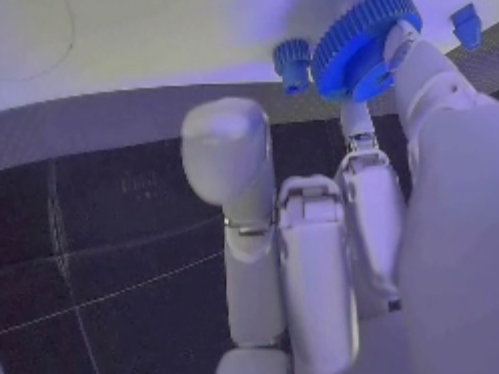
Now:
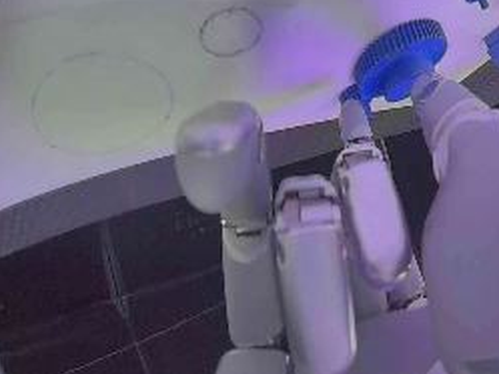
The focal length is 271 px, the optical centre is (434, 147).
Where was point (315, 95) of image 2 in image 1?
[243, 46]
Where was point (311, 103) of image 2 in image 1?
[240, 56]
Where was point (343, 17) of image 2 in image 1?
out of view
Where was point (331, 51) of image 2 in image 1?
out of view
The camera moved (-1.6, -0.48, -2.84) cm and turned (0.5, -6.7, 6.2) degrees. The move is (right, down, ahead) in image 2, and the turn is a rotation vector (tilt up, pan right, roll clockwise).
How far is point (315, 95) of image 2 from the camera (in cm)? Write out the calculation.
Same point in image 1: (243, 46)
Lens distortion: too large to triangulate
Estimated depth: about 15.8 cm
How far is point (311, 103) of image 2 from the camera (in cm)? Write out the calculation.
Same point in image 1: (240, 56)
Lens distortion: too large to triangulate
Estimated depth: about 16.5 cm
